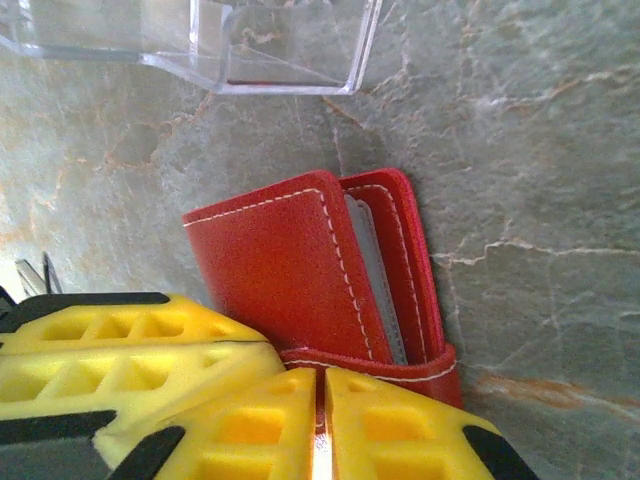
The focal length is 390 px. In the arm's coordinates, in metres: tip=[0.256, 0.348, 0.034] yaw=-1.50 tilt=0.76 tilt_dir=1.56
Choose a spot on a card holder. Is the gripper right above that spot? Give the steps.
Card holder: at (281, 271)
Going straight down, the gripper lands at: (373, 346)
Error right in the image ≈ -0.014 m
Error up in the image ≈ 0.024 m
Image right, in the arm's axes = (cos(yaw), sin(yaw)) = (cos(-1.50), sin(-1.50)) = (0.071, -0.997)
Image up, in the arm's axes = (-sin(yaw), cos(yaw)) = (0.997, 0.071)
Move = error right × image right + error up × image up = -0.014 × (0.071, -0.997) + 0.024 × (0.997, 0.071) = (0.023, 0.016) m
New position = tip + move = (0.256, 0.348) + (0.023, 0.016) = (0.279, 0.364) m
Length of the move = √(0.023² + 0.016²) = 0.028 m
Lined up (within 0.02 m)? 0.028 ≥ 0.02, so no
